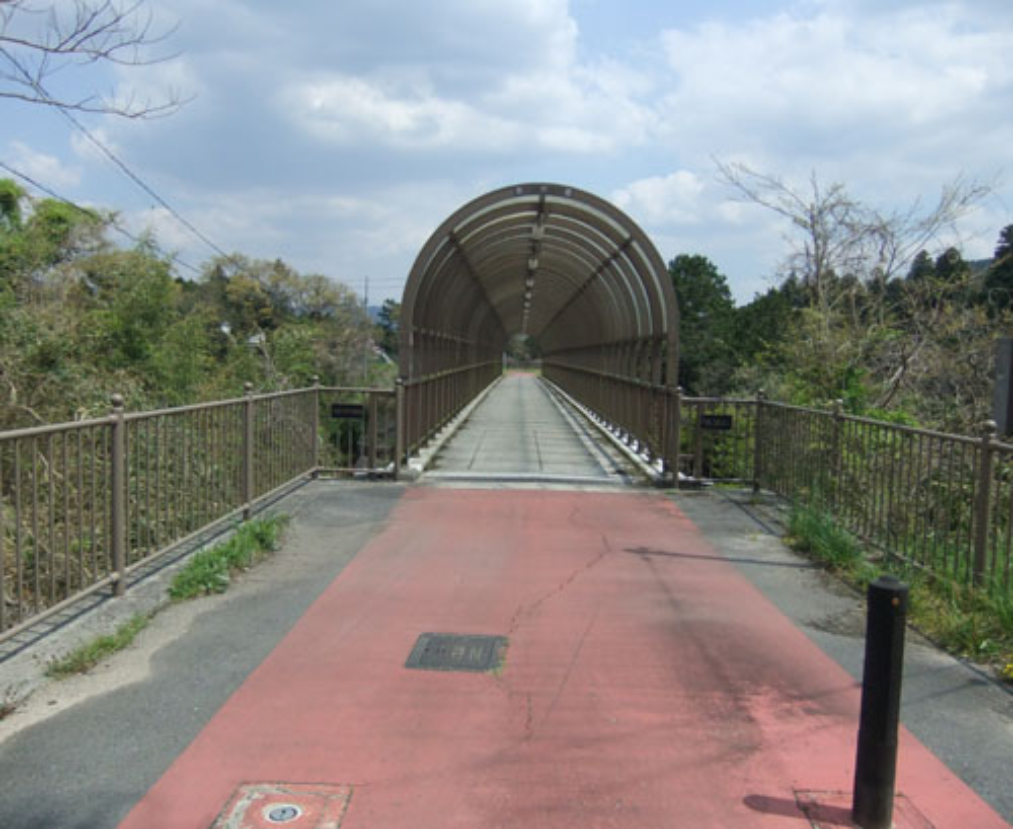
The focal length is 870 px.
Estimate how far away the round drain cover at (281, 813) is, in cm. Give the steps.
Endpoints: (264, 813), (301, 813)
True span ≈ 12.4 cm
Apparent span = 301 - 264 = 37 px
Distance = focal length × true span / apparent span = 870 × 12.4 / 37 = 291.6 cm
